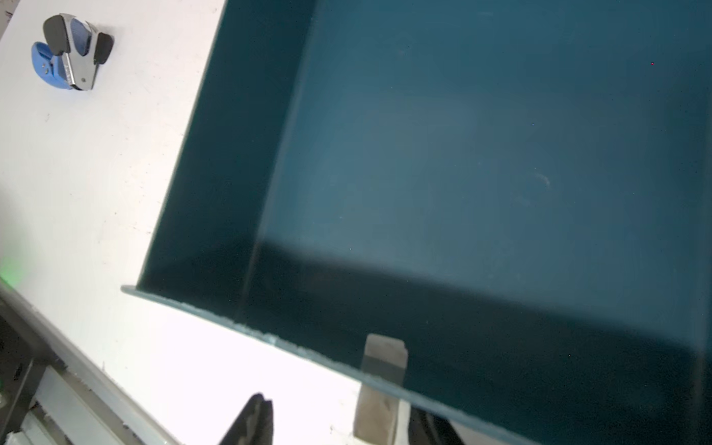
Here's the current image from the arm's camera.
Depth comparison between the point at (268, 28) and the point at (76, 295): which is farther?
Looks like the point at (76, 295).
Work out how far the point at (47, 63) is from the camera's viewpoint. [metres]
That's 0.276 m.
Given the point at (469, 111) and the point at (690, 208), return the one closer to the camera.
Looks like the point at (690, 208).
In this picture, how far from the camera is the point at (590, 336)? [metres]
0.114 m or so.
